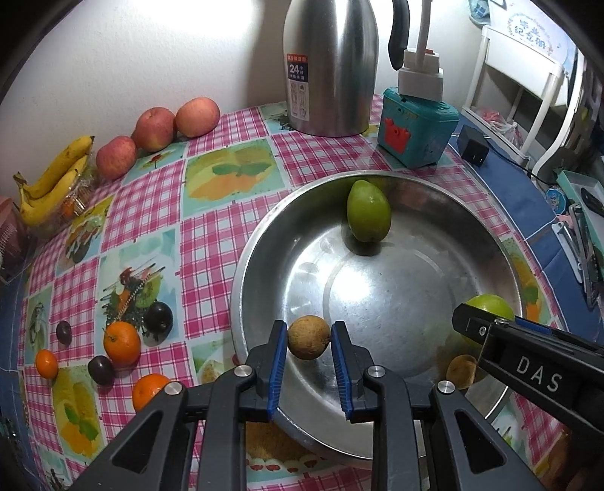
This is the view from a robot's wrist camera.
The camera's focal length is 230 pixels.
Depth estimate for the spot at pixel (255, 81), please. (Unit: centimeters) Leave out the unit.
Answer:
30.6
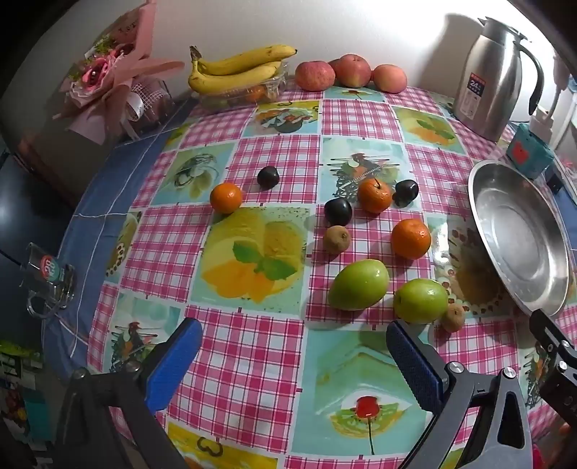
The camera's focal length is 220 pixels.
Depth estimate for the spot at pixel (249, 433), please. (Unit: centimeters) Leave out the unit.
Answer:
14.2
